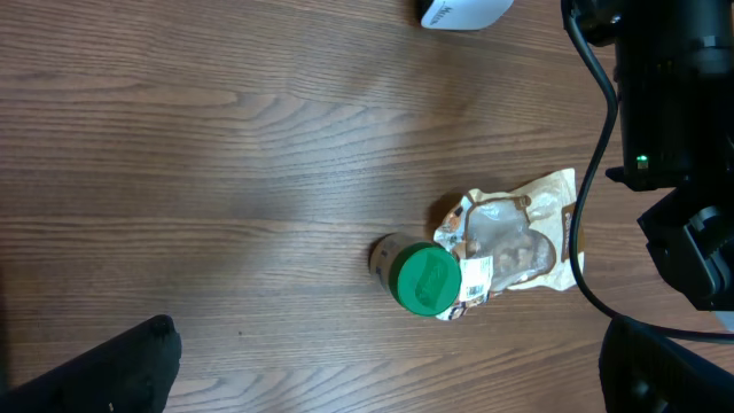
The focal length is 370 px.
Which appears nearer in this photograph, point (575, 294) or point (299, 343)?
point (299, 343)

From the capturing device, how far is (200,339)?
36.5 cm

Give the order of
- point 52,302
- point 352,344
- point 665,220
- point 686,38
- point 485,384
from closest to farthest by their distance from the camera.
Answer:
1. point 686,38
2. point 665,220
3. point 52,302
4. point 352,344
5. point 485,384

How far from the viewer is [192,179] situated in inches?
13.82

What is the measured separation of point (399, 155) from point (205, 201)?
8.03 inches

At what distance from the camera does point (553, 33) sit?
457 mm

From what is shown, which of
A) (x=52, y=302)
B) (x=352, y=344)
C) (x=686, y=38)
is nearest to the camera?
(x=686, y=38)

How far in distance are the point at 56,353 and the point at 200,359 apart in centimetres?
12.0

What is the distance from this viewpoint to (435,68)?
16.31 inches

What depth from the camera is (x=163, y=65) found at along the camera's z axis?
33.6cm

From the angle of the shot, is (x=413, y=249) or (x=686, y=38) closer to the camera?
(x=686, y=38)

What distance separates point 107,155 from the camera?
0.329 metres

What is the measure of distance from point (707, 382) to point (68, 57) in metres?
0.433

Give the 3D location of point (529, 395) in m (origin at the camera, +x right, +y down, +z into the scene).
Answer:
(0.213, 0.250, 0.492)

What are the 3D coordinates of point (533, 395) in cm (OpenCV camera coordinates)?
(22.0, 25.1, 49.4)

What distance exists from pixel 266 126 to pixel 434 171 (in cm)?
18.8

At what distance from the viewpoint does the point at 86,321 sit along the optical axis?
33.5cm

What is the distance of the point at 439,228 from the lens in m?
0.404

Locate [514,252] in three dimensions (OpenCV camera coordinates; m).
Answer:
(0.169, 0.053, 0.432)

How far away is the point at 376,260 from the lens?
38.9cm

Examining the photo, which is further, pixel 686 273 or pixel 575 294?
pixel 575 294

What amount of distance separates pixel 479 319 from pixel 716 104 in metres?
0.325

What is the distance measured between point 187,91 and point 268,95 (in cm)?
7.3
